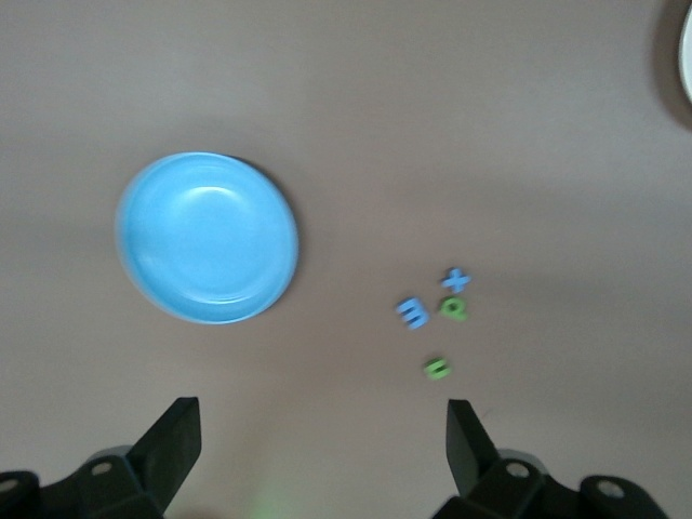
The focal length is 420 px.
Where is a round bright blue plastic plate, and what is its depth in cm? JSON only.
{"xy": [208, 235], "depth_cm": 49.2}
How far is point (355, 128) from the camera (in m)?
0.458
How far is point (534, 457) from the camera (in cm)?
58.1
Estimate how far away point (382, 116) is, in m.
0.455
